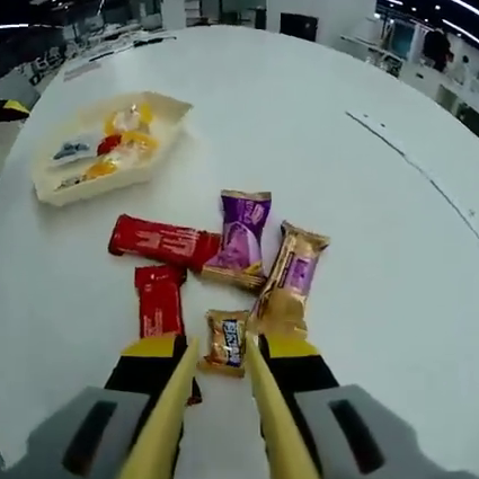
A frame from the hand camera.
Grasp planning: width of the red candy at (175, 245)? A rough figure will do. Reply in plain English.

It measures about 3 centimeters.

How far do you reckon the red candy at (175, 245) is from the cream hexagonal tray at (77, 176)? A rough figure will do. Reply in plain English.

They're about 16 centimeters apart.

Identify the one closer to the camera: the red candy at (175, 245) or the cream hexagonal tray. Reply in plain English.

The red candy, it seems.

